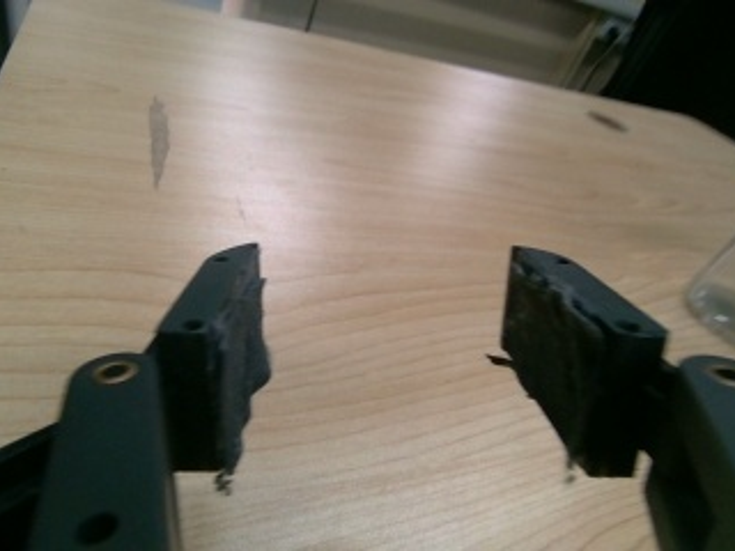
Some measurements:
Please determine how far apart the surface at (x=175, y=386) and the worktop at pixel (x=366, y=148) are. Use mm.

Roughly 256 millimeters.

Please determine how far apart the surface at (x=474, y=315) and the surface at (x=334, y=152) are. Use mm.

Roughly 132 millimeters.

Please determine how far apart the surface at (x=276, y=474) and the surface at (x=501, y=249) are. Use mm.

Roughly 177 millimeters.

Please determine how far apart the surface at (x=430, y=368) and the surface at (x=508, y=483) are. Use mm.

Roughly 45 millimeters.

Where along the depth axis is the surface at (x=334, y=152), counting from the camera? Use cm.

Roughly 28.8 centimeters.

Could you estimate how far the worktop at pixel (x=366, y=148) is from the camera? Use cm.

30.8 centimeters.

